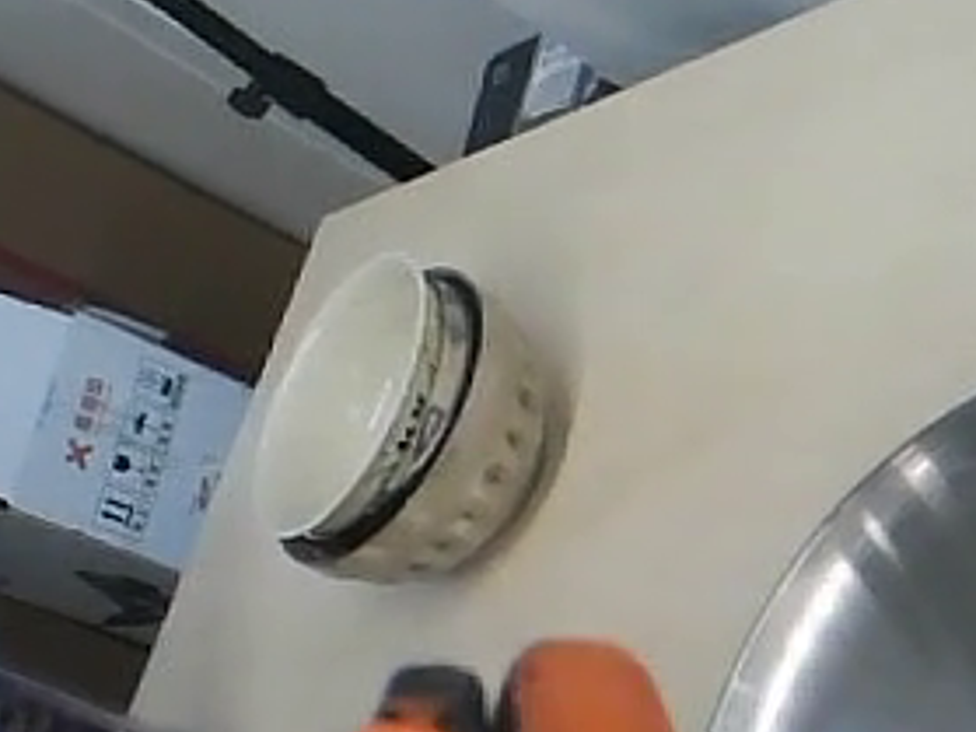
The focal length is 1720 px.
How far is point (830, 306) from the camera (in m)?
0.626
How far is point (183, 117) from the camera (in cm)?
179.4
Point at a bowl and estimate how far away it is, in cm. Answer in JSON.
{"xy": [404, 439], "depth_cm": 65.7}
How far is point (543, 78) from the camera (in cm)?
125.4
